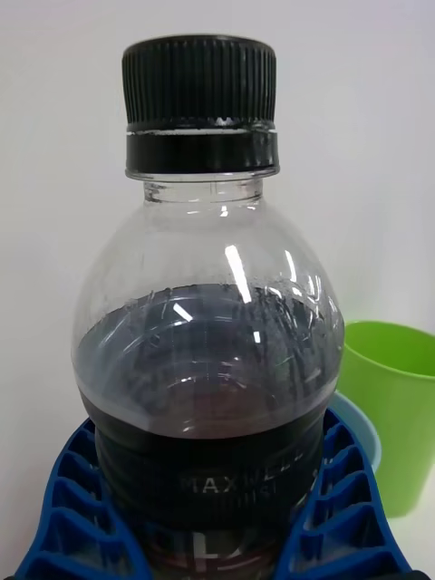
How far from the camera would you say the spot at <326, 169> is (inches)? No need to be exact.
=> Roughly 15 inches from the viewpoint.
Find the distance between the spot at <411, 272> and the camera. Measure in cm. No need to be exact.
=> The depth is 55 centimetres.
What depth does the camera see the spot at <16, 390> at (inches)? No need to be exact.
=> The camera is 11 inches from the spot at <16, 390>.
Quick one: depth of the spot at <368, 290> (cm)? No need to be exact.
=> Maybe 50 centimetres.
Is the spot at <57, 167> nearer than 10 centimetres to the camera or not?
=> No
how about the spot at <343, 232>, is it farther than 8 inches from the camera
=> Yes
